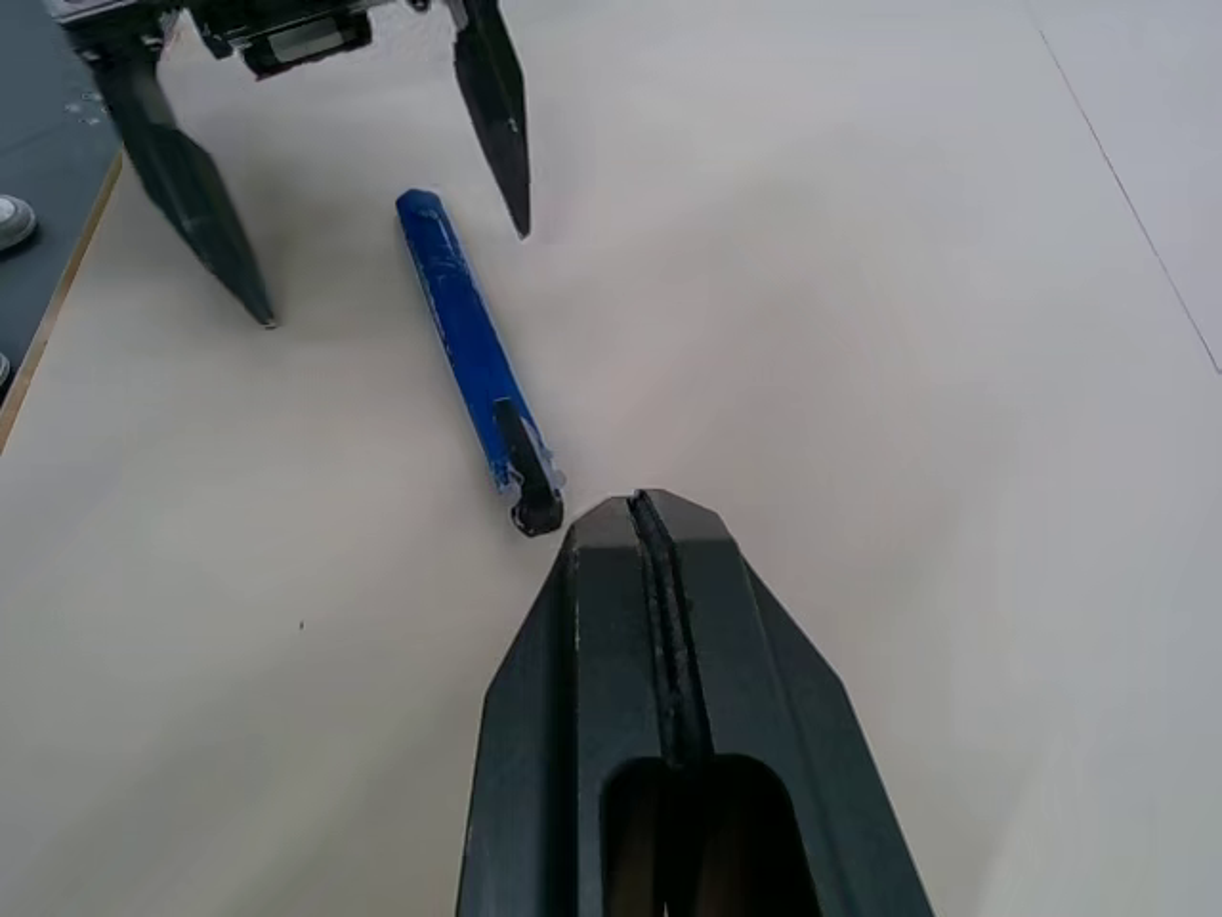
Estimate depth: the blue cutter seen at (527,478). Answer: 17.3 cm
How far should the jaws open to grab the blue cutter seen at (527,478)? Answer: 1.3 cm
